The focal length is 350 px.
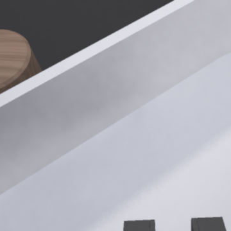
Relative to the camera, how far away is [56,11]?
0.778ft

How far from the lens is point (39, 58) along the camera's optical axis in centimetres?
21.7

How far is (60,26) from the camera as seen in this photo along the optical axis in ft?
0.752

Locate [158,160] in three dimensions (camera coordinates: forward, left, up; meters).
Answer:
(0.167, -0.021, -0.021)

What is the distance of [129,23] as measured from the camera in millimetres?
224

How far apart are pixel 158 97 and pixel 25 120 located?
0.245ft

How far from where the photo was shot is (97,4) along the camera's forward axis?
9.31 inches

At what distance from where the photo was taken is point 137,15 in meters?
0.227

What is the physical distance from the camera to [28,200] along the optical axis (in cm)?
16.5

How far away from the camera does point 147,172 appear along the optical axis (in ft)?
0.540

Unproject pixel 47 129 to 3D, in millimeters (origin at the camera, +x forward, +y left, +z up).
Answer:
(154, 29, -6)

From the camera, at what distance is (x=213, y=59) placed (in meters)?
0.194

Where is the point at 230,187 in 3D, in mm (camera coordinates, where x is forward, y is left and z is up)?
(155, -52, -33)
